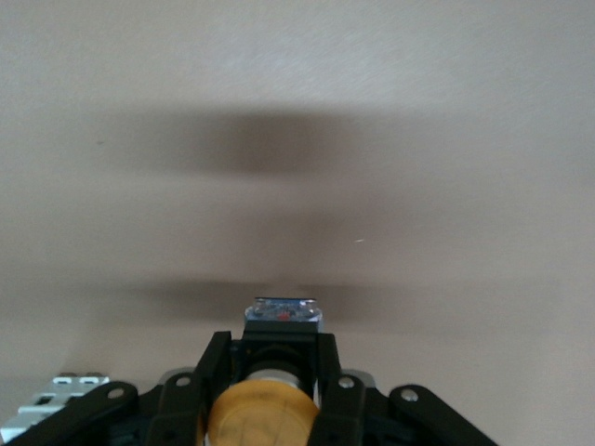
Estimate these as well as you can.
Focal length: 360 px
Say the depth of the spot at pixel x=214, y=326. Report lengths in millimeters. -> 211
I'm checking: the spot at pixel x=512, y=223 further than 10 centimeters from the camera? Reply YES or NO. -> YES
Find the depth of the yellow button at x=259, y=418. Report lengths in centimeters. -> 11.1
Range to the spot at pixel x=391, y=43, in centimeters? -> 16.6
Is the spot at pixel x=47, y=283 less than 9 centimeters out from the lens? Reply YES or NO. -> NO
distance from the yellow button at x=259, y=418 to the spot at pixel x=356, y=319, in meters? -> 0.108
